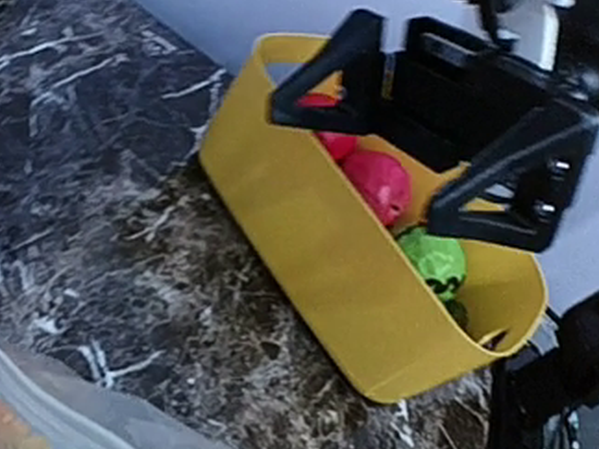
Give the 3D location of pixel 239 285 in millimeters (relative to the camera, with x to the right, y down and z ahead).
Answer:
(-45, 46, 479)

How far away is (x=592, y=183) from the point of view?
28.62 inches

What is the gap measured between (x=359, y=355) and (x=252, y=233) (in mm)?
128

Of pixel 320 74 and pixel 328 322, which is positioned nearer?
pixel 320 74

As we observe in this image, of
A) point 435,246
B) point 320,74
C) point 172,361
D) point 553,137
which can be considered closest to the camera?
point 553,137

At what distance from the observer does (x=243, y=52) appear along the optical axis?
73.2 centimetres

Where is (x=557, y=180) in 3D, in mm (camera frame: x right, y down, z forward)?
(107, -18, 249)

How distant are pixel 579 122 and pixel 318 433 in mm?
293

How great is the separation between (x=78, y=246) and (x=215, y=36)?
1.335 feet

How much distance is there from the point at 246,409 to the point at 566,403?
13.65 inches

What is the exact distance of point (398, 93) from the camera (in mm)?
332

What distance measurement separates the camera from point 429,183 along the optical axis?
611mm

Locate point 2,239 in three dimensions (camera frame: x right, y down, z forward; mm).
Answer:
(-186, 9, 368)

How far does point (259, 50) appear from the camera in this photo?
48.7 centimetres

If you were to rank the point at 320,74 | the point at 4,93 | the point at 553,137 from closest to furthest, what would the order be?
the point at 553,137
the point at 320,74
the point at 4,93

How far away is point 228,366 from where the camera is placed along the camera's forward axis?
42.4 cm

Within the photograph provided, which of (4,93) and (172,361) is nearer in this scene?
(172,361)

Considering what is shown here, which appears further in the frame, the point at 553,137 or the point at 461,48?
the point at 461,48

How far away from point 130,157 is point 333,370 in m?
0.232

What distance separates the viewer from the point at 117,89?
53.2cm

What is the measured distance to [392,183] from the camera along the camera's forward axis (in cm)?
57.7

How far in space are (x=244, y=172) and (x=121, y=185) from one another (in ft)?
0.314

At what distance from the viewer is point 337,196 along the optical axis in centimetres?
43.4
